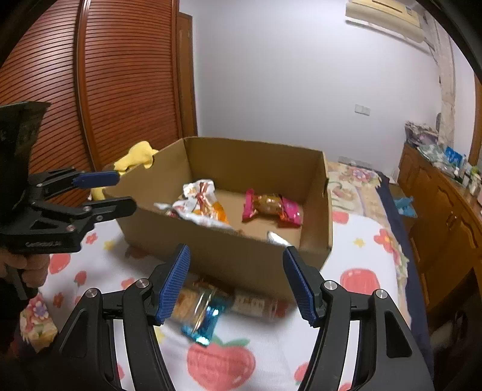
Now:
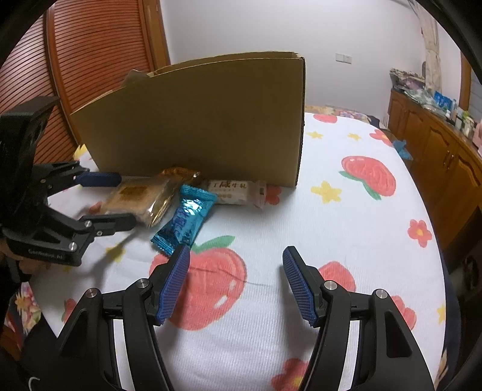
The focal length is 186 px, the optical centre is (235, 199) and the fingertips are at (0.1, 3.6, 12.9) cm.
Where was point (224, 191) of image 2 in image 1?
[246, 307]
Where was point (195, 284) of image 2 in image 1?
[220, 367]
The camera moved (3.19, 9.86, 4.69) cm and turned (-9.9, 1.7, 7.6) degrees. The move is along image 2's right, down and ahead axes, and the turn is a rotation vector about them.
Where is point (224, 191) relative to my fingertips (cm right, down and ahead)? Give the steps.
In image 1: (246, 307)
Lens distortion: too large to triangulate
Estimated depth ~ 16.7 cm
Right of the camera = (x - centre x) * depth / focal length = (224 - 235) * 16.7 / 186 = -1.0 cm
Down from the camera = (y - centre y) * depth / focal length = (191 - 199) * 16.7 / 186 = -0.7 cm
From the fingertips = (right, down, depth) - fingertips = (-1.0, -0.7, 16.7) - (0.1, 3.6, 12.9) = (-1.1, -4.3, 3.8) cm
Between the fingers? no
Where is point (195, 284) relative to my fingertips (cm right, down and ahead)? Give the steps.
In image 1: (220, 367)
Lens distortion: too large to triangulate
Estimated depth ~ 12.3 cm
Right of the camera ~ -3.0 cm
Down from the camera ~ 6.2 cm
From the fingertips = (right, down, depth) - fingertips = (-3.0, 6.2, 12.3) - (0.1, 3.6, 12.9) = (-3.1, 2.6, -0.6) cm
Between the fingers? no
